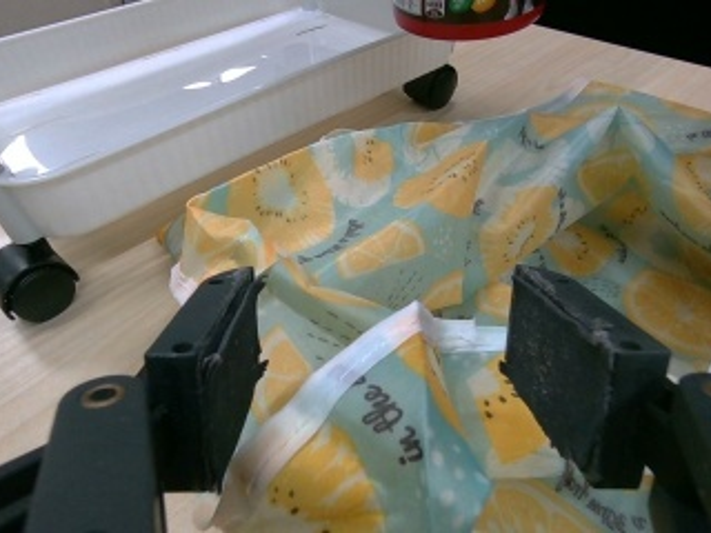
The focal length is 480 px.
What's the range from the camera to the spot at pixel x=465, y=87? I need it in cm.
From the viewpoint of this photo, the spot at pixel x=465, y=87 is 40.1cm away.
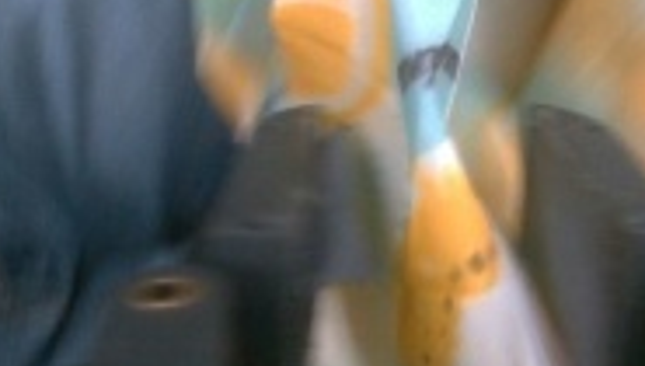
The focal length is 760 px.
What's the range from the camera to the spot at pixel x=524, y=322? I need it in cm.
From the viewpoint of this photo, the spot at pixel x=524, y=322 is 8.8cm away.
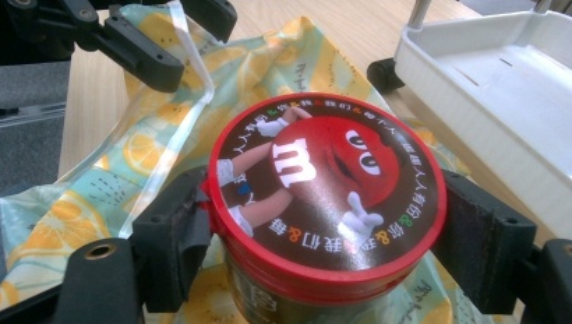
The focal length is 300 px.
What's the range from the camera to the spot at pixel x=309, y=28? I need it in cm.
From the viewpoint of this photo, the spot at pixel x=309, y=28 is 19.3cm away.
